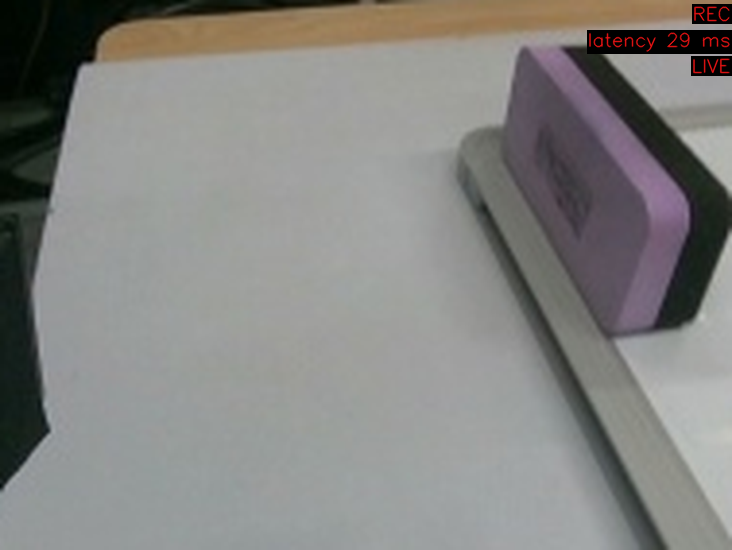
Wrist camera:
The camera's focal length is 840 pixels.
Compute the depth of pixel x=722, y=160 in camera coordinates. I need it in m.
That's 0.334 m.
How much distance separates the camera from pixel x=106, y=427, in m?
Maybe 0.248 m.
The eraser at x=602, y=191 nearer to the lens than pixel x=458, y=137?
Yes.
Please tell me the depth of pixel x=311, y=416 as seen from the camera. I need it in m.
That's 0.252 m.
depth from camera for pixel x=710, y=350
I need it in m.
The depth is 0.258 m.
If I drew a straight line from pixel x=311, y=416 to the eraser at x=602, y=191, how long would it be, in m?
roughly 0.110 m
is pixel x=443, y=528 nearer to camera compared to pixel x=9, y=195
Yes.
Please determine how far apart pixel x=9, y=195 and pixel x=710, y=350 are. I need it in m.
roughly 1.291 m
